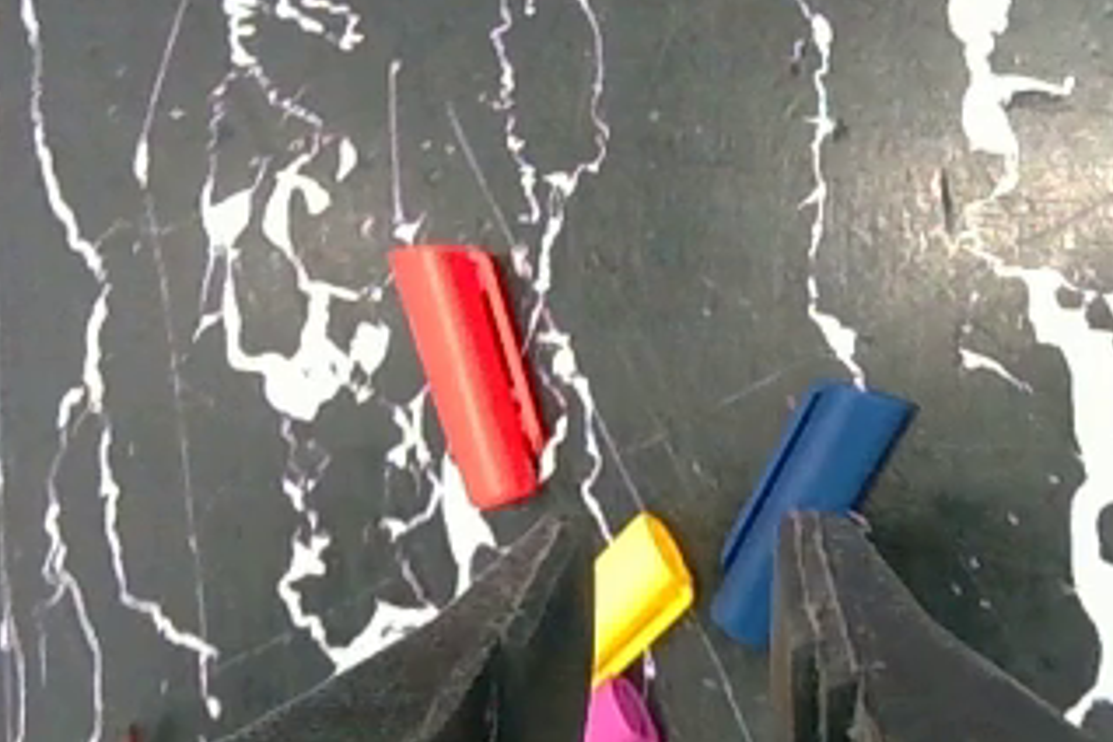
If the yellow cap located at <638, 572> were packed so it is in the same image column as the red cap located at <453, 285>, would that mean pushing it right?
no
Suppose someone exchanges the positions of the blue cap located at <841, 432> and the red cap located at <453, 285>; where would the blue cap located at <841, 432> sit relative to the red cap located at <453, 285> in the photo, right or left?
left
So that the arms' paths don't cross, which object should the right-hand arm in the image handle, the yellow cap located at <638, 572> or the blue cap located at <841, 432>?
the blue cap
